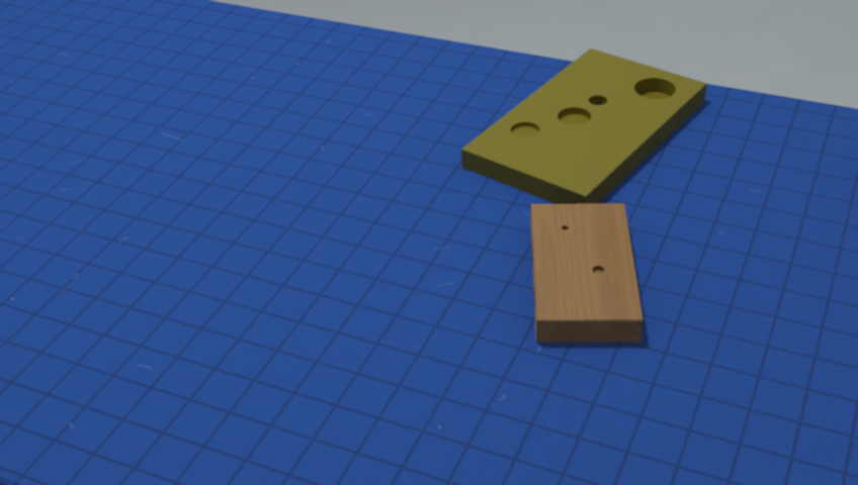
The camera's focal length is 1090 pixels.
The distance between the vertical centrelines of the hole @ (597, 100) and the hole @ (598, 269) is 206 millimetres.
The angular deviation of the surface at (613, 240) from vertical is 90 deg.
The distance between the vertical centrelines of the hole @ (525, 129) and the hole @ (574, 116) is 42 millimetres.
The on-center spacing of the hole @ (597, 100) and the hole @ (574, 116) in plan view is 30 millimetres.
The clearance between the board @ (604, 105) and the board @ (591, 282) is 10 millimetres.
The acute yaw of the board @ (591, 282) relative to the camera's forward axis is 5 deg.
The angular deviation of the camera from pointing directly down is 52 deg.
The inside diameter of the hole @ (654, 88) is 32 millimetres.
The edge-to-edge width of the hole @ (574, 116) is 25 millimetres.
